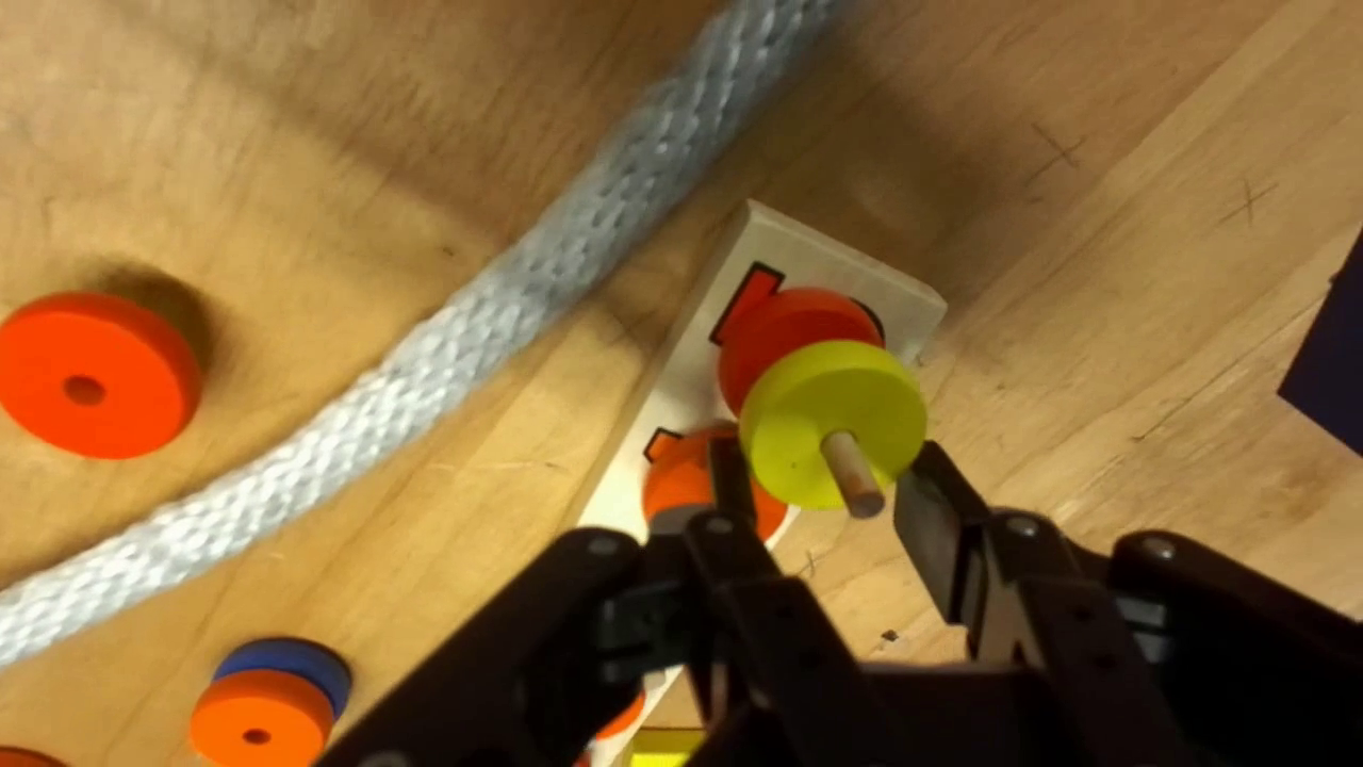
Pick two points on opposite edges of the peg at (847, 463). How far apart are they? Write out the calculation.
True size ~ 1.8 cm
Opposite edges: (833, 433), (872, 517)
Apparent size = sqrt((872 - 833)**2 + (517 - 433)**2) = 93 px
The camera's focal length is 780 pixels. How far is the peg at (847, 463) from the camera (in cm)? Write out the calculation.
Depth = focal length * true size / apparent size = 780 * 1.8 / 93 = 15.1 cm
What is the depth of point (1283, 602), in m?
0.106
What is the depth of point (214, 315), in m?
0.173
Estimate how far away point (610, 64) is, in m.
0.153
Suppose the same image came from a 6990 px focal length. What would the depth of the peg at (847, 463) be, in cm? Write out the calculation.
Depth = focal length * true size / apparent size = 6990 * 1.8 / 93 = 135.3 cm
